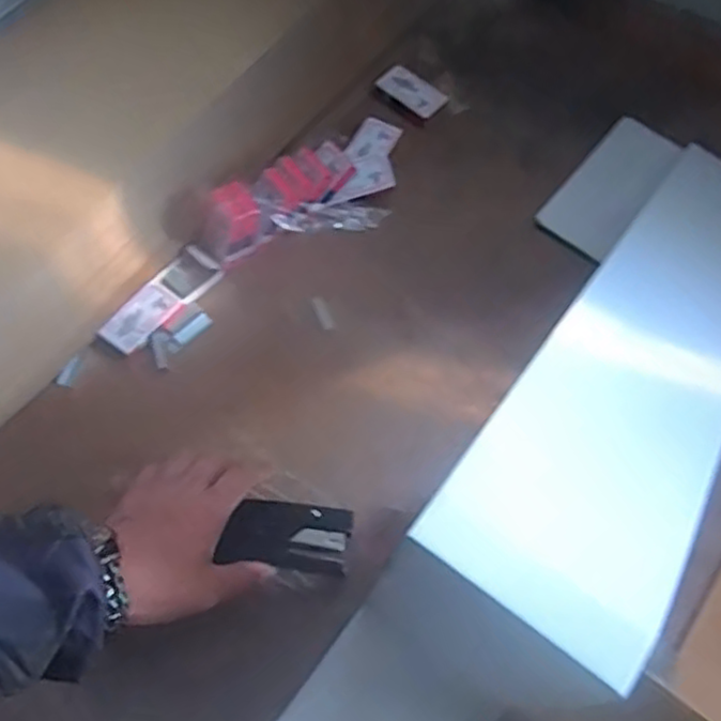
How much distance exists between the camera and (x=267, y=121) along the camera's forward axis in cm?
71.0

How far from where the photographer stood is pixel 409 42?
808mm

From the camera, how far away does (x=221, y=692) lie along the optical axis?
536 mm

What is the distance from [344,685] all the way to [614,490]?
0.24 m

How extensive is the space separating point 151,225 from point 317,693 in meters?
0.41

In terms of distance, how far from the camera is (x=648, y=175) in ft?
2.37

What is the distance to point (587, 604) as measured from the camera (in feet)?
1.20

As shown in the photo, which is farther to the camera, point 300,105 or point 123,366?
point 300,105

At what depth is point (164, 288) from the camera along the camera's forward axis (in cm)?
67.2

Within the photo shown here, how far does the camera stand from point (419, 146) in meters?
0.75

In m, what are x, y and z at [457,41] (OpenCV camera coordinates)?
(0.108, -0.355, 0.828)

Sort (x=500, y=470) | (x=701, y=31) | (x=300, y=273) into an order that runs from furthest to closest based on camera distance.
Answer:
1. (x=701, y=31)
2. (x=300, y=273)
3. (x=500, y=470)

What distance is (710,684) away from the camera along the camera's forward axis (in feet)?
1.81

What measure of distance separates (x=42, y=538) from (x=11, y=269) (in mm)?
255

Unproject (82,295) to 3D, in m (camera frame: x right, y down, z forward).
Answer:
(-0.235, -0.055, 0.631)

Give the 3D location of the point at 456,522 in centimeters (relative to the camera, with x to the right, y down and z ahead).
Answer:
(4.8, 8.1, 37.3)

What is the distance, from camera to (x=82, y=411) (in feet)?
2.04

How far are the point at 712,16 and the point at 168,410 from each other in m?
0.66

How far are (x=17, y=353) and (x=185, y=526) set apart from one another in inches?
8.98

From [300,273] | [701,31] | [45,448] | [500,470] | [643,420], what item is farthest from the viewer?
[701,31]

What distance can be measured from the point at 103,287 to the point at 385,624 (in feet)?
1.20

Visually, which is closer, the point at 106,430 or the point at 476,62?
the point at 106,430

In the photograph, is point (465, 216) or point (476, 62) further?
point (476, 62)
